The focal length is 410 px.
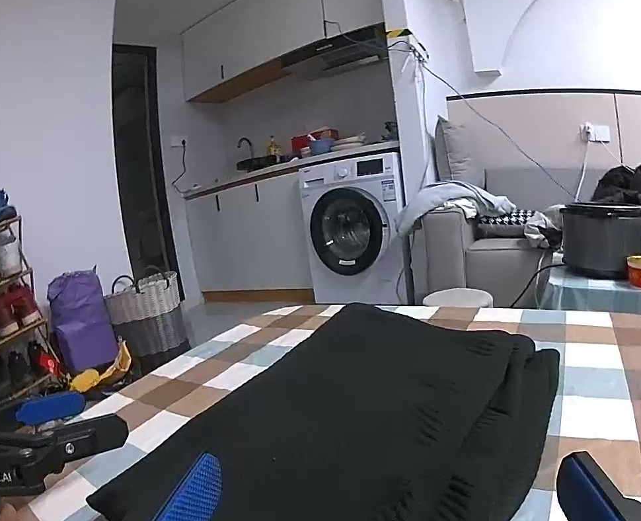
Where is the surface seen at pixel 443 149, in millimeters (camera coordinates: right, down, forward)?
(676, -660, 2196)

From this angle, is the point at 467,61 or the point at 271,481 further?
the point at 467,61

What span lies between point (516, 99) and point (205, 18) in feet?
8.57

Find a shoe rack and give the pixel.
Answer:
[5,283]

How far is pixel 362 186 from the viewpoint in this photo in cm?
230.1

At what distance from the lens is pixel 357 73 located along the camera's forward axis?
2779mm

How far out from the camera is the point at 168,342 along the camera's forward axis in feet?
5.80

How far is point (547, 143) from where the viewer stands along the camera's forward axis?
2202 millimetres

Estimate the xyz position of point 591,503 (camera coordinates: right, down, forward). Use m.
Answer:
(0.065, 0.057, 0.068)

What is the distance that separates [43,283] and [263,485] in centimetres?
198.2

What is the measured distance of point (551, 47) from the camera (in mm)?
2122

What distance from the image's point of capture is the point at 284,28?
265.6cm

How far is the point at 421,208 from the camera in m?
1.92

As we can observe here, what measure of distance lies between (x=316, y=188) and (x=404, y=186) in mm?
546

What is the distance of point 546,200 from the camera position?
2.23 metres

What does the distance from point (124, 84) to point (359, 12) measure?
75.84 inches

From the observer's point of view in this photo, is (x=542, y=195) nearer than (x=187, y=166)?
Yes

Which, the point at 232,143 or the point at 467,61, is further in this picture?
the point at 232,143
